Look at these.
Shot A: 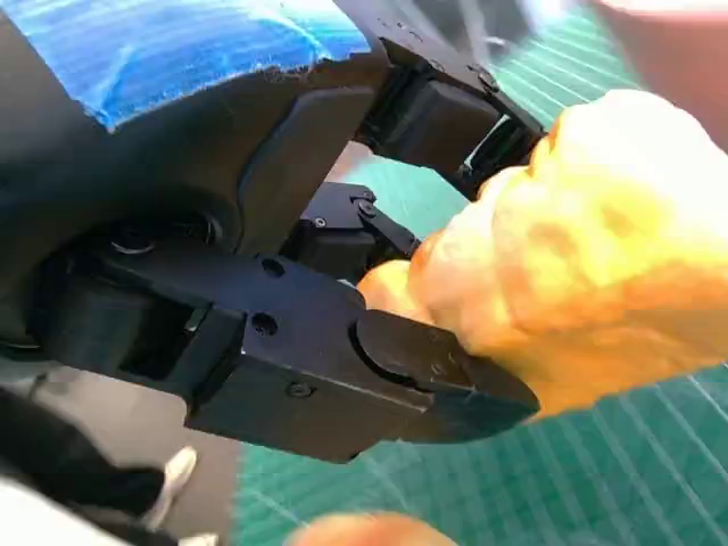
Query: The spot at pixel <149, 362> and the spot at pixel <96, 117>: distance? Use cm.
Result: 3.5 cm
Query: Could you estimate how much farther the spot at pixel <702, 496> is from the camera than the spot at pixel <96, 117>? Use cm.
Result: 6.3 cm
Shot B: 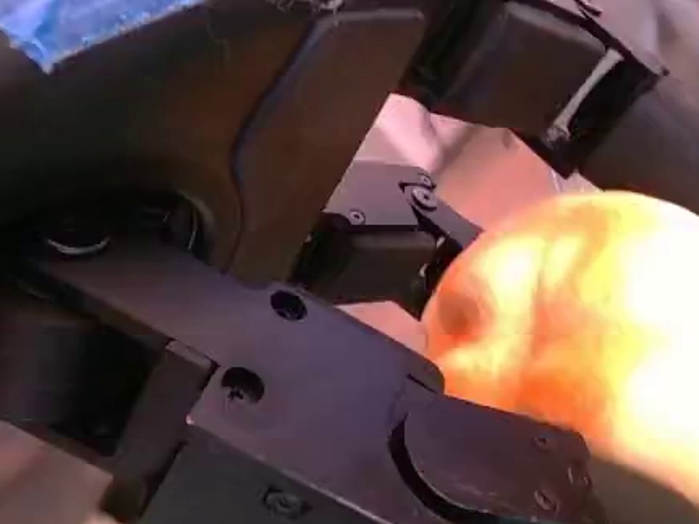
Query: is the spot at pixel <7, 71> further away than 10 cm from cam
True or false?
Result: False
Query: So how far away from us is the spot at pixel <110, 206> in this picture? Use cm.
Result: 6.6 cm
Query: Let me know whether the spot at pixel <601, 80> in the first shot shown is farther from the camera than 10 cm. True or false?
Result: True
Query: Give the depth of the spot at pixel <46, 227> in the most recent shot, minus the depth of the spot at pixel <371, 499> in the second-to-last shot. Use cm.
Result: -11.1 cm
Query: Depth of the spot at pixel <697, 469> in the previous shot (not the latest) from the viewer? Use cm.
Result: 11.7 cm
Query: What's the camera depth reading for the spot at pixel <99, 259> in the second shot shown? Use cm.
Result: 6.2 cm
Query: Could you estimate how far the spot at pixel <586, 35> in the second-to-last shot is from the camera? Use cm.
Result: 29.6 cm
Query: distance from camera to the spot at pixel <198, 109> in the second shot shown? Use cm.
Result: 6.4 cm
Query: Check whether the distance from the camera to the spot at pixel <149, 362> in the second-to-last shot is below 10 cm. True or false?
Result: True
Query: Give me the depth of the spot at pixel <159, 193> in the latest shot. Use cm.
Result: 6.8 cm
